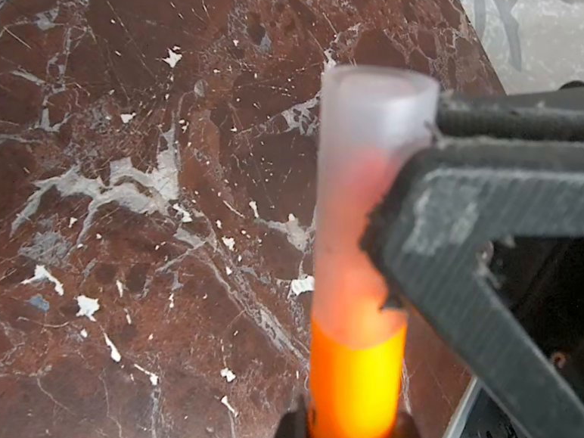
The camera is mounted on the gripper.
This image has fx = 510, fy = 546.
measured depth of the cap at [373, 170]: 7 centimeters
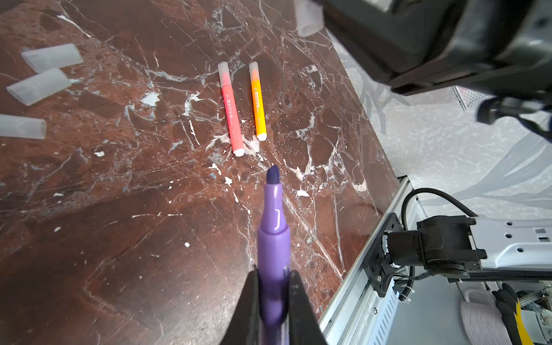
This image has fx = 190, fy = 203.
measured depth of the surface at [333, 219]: 35 centimeters
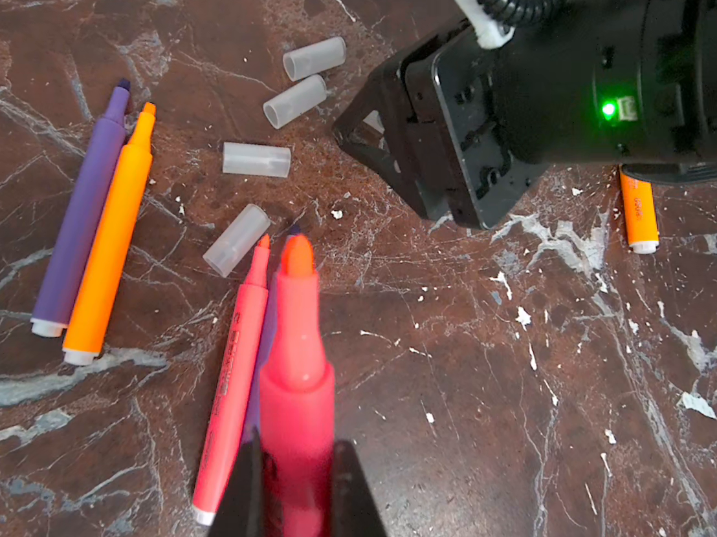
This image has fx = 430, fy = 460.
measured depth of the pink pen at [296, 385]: 7 centimeters
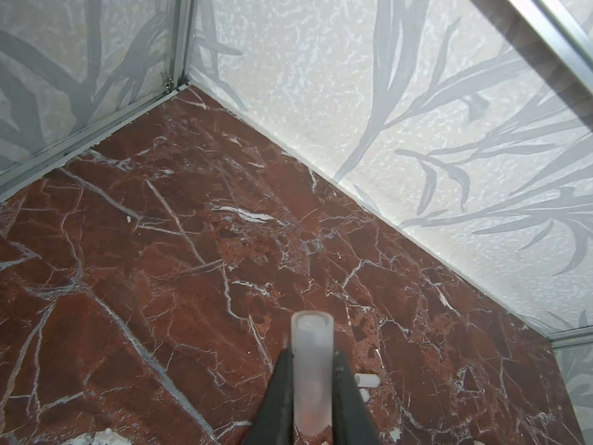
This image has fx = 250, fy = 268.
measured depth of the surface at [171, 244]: 34 centimeters
